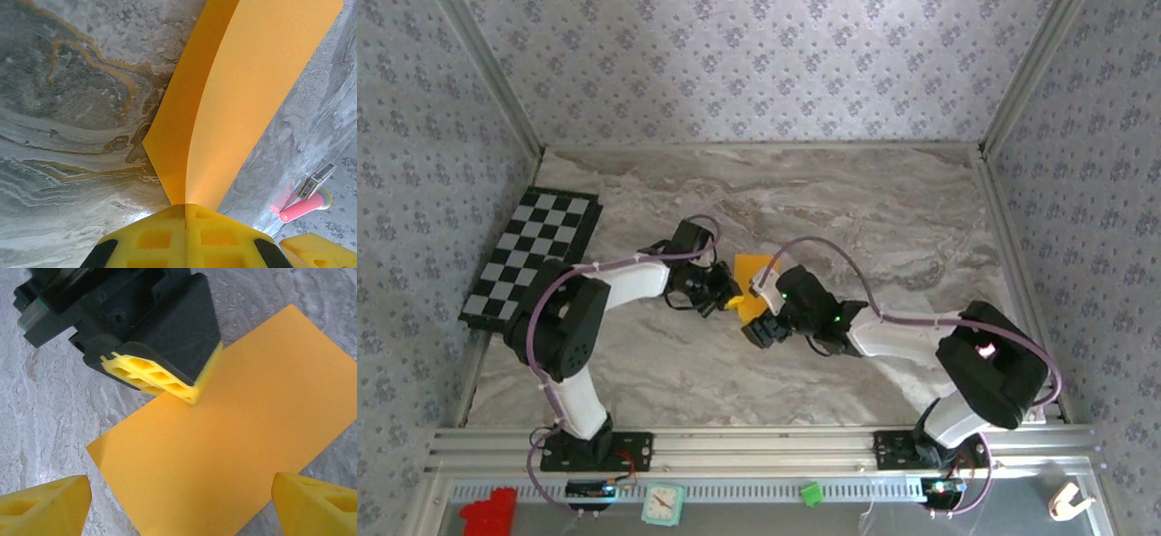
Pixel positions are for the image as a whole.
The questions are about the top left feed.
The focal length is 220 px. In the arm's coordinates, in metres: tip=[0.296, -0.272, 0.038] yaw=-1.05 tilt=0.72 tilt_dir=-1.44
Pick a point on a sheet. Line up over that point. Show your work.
Sheet: at (245, 95)
Spot straight below the gripper: (153, 181)
Error right in the image ~ 0.042 m
Error up in the image ~ 0.038 m
Image right, in the arm's axes = (cos(yaw), sin(yaw)) = (cos(-1.05), sin(-1.05)) = (0.498, -0.867)
Image up, in the arm's axes = (-sin(yaw), cos(yaw)) = (0.867, 0.498)
Move = error right * image right + error up * image up = 0.042 * (0.498, -0.867) + 0.038 * (0.867, 0.498) = (0.054, -0.017) m
Goal = tip + move = (0.296, -0.272) + (0.054, -0.017) = (0.350, -0.289) m
Distance to move = sqrt(0.054**2 + (-0.017)**2) = 0.057 m
Lined up to begin with (within 0.02 m)? 0.057 >= 0.02, so no
